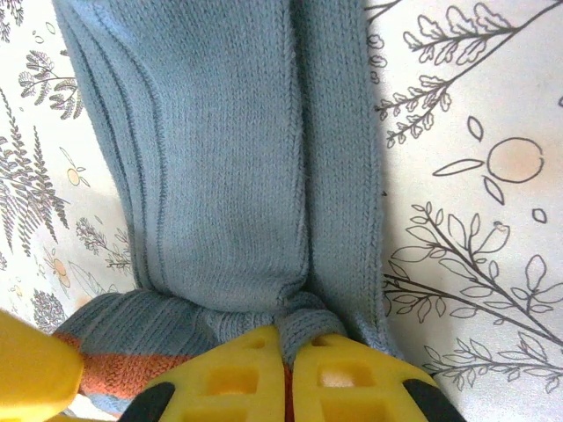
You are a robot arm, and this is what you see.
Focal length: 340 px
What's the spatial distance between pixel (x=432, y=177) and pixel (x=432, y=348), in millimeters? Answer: 45
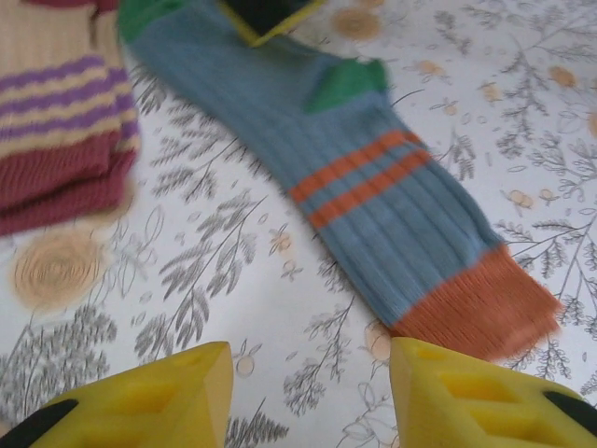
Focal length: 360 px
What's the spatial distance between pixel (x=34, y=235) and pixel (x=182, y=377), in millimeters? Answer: 159
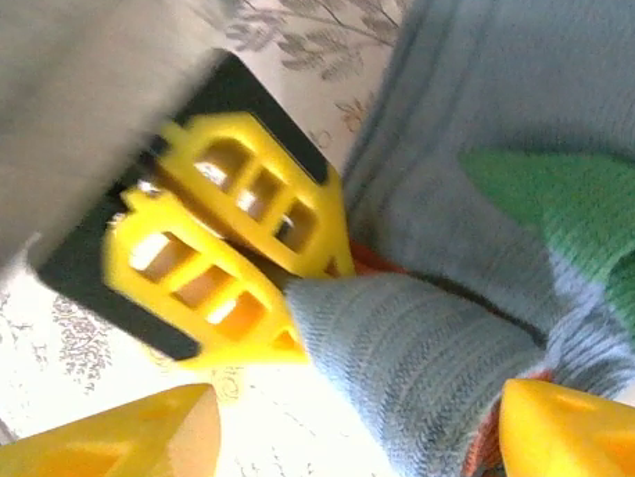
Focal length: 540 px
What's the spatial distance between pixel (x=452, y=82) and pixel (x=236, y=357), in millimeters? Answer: 87
